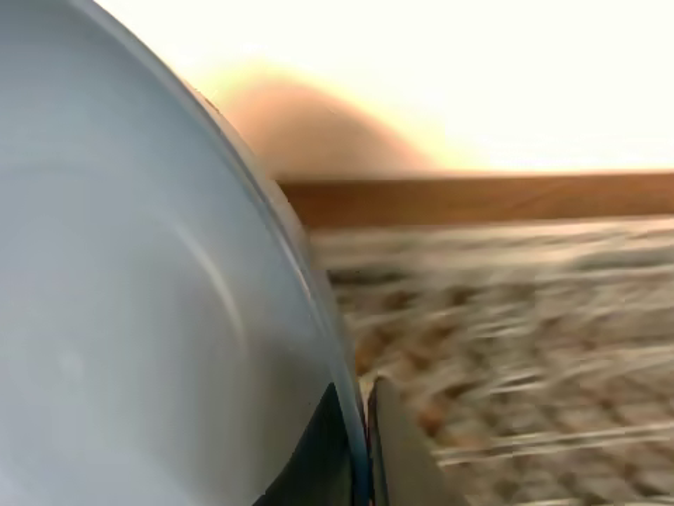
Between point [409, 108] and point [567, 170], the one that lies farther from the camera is point [567, 170].
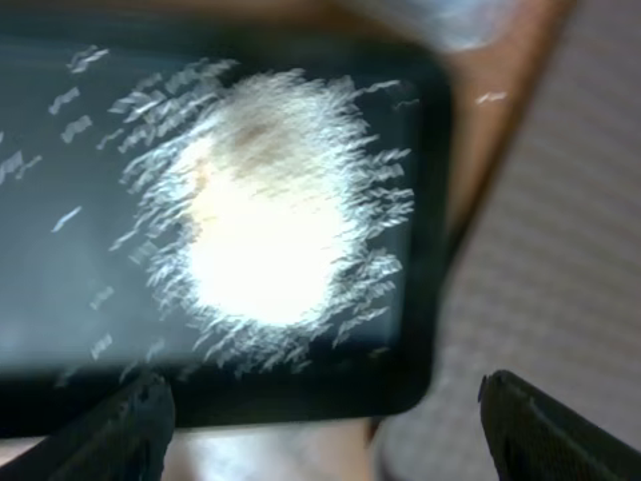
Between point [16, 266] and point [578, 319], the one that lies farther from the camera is point [578, 319].
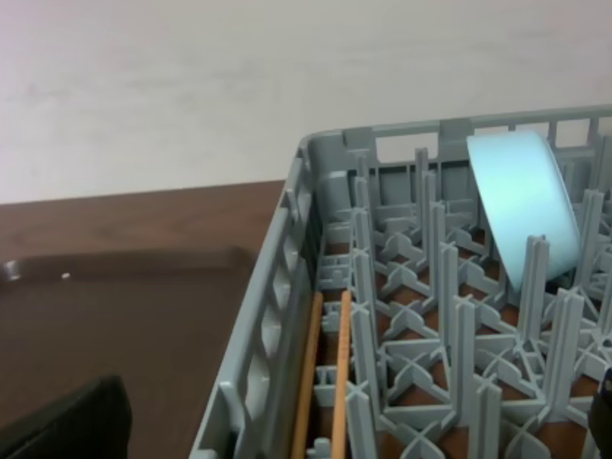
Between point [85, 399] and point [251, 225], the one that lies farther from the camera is point [251, 225].
